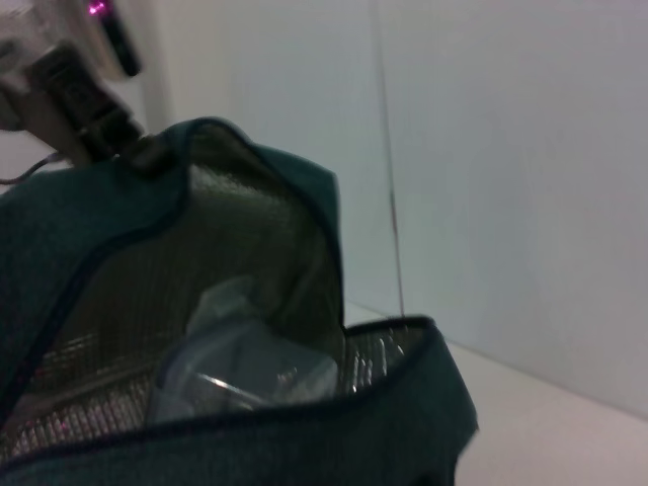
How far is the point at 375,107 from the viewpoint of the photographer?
0.603 meters

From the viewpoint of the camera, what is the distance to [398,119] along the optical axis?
22.83 inches

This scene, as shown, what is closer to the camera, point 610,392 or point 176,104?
point 610,392

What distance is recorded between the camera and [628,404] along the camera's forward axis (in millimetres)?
475

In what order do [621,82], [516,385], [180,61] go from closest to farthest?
[621,82], [516,385], [180,61]

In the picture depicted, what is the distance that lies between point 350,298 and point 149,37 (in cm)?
66.8

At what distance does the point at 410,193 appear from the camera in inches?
23.43

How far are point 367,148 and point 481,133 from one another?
0.154 meters

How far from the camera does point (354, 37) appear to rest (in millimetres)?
604

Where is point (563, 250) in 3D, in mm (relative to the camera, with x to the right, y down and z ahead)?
(177, 5, 470)

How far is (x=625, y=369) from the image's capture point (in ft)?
1.509

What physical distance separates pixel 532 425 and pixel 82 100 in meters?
0.403

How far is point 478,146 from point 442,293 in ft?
0.521

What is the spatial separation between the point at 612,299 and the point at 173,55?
0.823m

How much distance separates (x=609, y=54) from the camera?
398 millimetres

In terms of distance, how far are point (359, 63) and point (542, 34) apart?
0.699 ft

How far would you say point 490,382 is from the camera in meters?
0.558

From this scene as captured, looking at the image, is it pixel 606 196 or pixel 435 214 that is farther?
pixel 435 214

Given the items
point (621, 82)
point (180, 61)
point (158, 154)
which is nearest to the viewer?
point (158, 154)

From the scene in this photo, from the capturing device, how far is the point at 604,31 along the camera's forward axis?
0.396 meters

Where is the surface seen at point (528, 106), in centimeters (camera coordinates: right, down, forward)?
(14.6, -10.2, 45.8)

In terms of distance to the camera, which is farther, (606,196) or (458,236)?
(458,236)

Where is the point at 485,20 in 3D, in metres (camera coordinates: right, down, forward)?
(0.117, -0.170, 0.470)
